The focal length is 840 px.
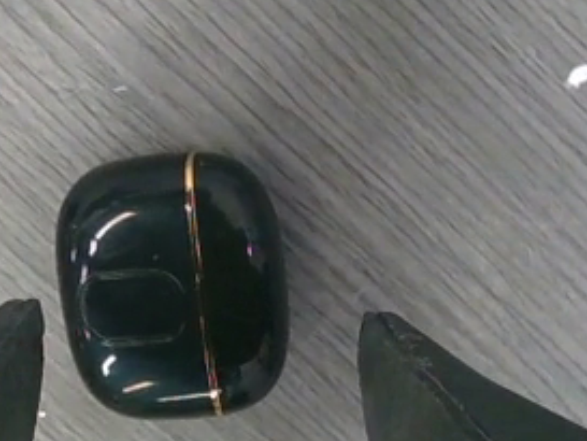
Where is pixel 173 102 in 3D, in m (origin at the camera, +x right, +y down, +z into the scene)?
(-0.025, -0.024, 0.172)

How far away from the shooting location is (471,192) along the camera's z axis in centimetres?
17.6

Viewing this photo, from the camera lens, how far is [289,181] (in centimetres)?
17.5

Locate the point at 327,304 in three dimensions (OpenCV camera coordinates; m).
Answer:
(0.007, 0.018, 0.180)

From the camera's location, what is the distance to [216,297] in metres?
0.156

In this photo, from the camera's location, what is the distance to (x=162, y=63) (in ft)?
0.560

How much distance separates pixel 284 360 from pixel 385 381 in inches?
2.22

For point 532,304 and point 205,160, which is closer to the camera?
point 205,160

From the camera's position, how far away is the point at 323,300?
180mm

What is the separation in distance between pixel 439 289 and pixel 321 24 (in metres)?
0.060

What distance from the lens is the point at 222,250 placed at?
0.155 m

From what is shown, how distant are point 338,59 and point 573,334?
75 mm

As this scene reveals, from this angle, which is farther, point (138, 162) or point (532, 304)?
point (532, 304)

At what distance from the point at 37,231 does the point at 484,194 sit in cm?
9.4

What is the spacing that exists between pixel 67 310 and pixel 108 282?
1.1cm

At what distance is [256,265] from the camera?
15.8cm

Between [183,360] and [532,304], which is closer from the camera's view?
[183,360]

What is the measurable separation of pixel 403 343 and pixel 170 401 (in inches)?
2.21

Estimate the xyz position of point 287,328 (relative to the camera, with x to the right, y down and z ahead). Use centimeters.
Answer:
(-0.2, 2.1, 16.7)

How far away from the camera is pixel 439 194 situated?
6.92 inches

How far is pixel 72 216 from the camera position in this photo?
0.516ft
